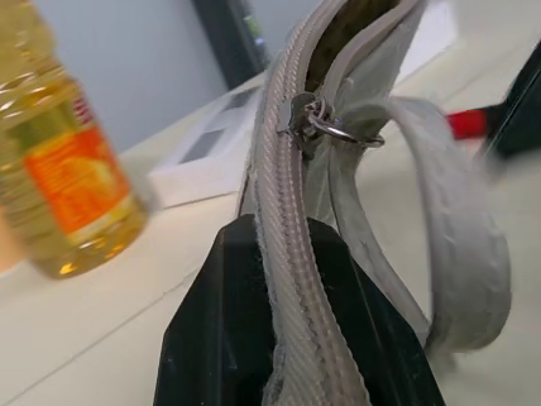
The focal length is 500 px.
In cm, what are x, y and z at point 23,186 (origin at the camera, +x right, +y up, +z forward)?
(-17.5, 1.2, 33.9)

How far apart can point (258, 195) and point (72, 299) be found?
302mm

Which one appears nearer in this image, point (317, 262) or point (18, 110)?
point (317, 262)

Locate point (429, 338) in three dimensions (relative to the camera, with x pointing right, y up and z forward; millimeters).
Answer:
(25, -22, 83)

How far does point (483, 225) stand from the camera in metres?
0.069

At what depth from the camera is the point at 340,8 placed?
10.5 cm

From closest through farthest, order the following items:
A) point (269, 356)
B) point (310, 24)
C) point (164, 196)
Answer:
point (269, 356), point (310, 24), point (164, 196)

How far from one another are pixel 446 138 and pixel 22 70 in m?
0.321

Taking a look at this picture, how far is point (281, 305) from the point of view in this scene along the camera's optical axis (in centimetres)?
6.2

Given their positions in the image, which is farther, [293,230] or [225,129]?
[225,129]

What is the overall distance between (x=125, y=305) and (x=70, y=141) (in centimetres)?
12.6

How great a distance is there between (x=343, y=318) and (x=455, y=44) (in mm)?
518

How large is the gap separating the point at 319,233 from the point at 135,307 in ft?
0.813

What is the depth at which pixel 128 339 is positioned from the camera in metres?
0.268

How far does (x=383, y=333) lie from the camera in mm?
63

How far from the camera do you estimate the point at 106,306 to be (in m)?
0.309

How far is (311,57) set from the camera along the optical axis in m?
0.095

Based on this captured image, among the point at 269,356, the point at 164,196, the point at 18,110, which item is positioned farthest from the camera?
the point at 164,196

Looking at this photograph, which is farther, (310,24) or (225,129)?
(225,129)

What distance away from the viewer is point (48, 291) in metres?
0.362

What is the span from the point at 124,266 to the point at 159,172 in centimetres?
8.8

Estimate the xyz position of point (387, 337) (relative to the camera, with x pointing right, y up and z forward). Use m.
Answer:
(0.014, -0.016, 0.063)

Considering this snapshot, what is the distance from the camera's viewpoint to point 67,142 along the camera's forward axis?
1.116ft
